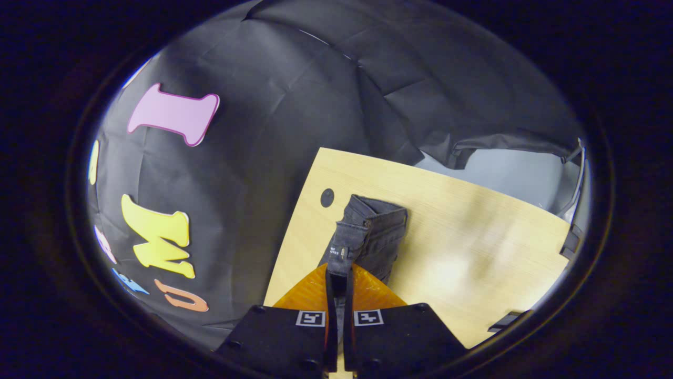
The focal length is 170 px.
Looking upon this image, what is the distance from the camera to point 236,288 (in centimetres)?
55.0

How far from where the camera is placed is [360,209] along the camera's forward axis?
1.223ft

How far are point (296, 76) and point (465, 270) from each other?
68.9cm

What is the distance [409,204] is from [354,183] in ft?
0.527

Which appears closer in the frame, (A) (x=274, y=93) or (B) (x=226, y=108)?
(B) (x=226, y=108)

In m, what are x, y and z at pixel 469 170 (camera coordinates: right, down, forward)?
(0.761, -0.154, 0.742)

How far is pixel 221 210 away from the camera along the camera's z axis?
43.2 centimetres

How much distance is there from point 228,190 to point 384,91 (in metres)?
0.719

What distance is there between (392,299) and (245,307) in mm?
989

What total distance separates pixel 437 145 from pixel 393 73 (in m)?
0.554

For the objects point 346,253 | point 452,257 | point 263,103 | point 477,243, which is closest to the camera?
point 346,253

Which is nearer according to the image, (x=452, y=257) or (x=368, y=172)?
(x=452, y=257)

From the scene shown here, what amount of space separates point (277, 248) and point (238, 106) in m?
0.604

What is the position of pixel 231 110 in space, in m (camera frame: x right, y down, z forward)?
(-0.302, -0.266, 0.349)

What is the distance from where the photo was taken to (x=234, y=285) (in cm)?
53.9

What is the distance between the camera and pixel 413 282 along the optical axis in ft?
0.825

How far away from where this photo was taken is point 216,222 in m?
0.432

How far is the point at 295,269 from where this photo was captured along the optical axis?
53.0 cm

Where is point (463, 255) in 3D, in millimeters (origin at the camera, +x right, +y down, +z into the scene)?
(204, 114, 199)

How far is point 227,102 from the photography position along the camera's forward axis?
330 millimetres

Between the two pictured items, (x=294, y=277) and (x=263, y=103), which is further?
(x=294, y=277)

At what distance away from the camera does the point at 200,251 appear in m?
0.417

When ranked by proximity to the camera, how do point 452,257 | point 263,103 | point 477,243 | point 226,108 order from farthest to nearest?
point 263,103 > point 226,108 > point 452,257 > point 477,243
